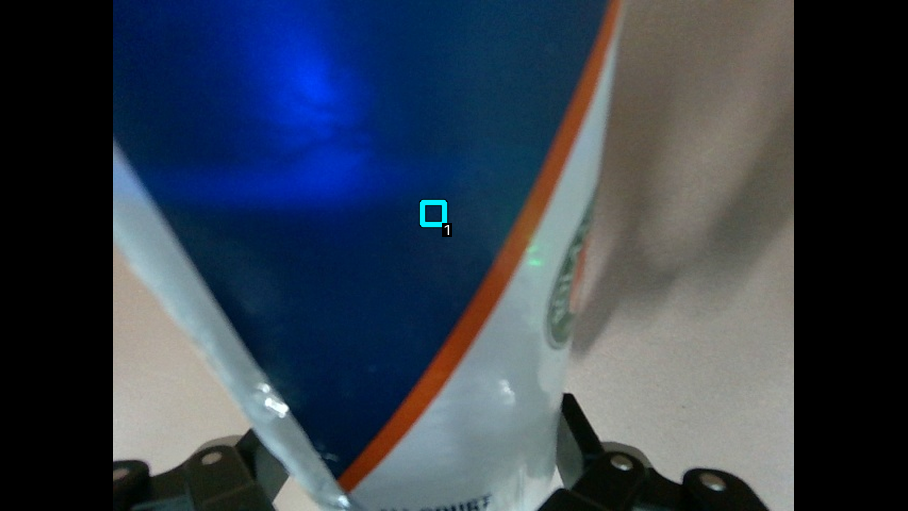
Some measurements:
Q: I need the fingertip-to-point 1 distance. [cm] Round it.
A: 10 centimetres
